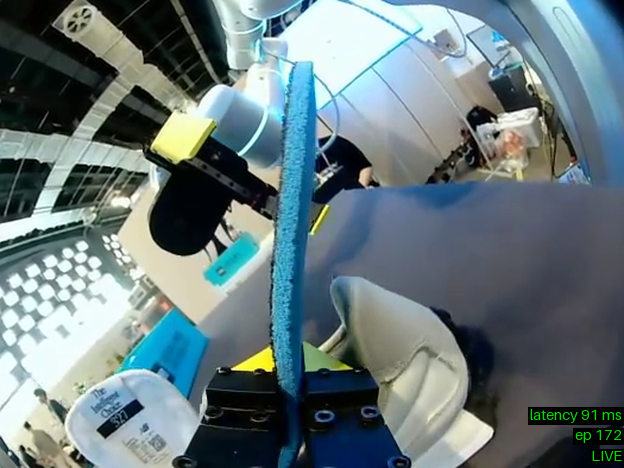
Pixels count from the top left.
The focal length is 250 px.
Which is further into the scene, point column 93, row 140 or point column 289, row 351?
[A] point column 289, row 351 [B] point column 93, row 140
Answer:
B
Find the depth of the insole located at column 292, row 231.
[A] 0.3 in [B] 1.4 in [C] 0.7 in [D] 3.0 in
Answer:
D
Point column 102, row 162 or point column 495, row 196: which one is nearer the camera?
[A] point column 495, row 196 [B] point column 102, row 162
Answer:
A
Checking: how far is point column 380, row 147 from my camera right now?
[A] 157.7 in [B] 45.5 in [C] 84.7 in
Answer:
C
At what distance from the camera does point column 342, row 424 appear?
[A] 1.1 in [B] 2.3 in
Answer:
B
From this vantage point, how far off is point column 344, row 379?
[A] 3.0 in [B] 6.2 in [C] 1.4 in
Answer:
A
